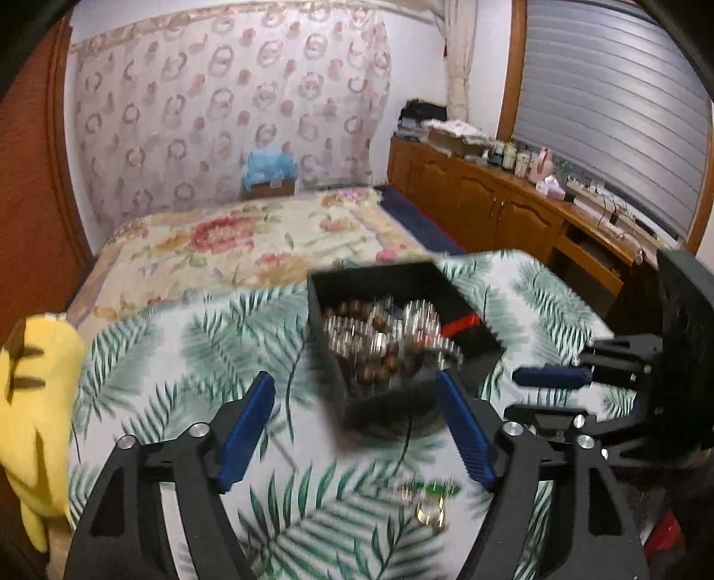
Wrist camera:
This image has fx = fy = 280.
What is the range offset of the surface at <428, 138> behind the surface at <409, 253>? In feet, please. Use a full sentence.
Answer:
The difference in camera distance, the surface at <428, 138> minus the surface at <409, 253>, is 2.3 ft.
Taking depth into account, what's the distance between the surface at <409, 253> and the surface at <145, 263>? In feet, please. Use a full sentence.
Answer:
The distance from the surface at <409, 253> to the surface at <145, 263> is 3.1 ft.
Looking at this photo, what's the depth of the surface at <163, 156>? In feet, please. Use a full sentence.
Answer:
From the lens, the surface at <163, 156> is about 4.2 ft away.
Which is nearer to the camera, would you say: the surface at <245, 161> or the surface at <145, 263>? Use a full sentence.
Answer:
Of the two, the surface at <245, 161> and the surface at <145, 263>, the one nearest the camera is the surface at <145, 263>.
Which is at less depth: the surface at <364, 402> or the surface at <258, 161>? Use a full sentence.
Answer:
Between the surface at <364, 402> and the surface at <258, 161>, the one closer to the camera is the surface at <364, 402>.
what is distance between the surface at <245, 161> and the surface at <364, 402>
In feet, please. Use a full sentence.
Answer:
Measured point to point, the surface at <245, 161> and the surface at <364, 402> are 6.5 ft apart.
